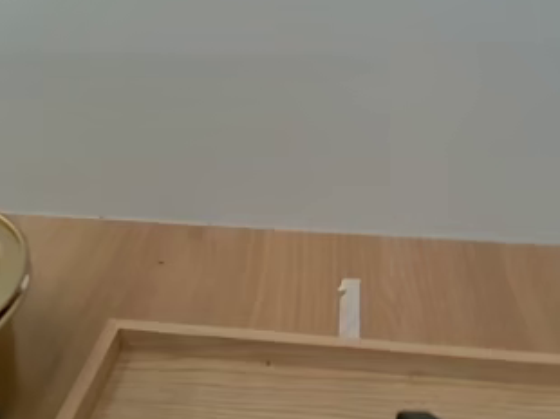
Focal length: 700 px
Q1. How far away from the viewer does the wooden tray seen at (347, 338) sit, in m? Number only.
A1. 0.360

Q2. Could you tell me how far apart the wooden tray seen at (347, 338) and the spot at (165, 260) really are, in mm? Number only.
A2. 160

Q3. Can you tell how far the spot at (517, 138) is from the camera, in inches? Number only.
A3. 18.0

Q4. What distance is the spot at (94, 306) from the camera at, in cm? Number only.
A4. 42.3

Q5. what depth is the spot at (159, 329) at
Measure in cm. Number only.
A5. 36.7

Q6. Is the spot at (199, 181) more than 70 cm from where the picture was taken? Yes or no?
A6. No.

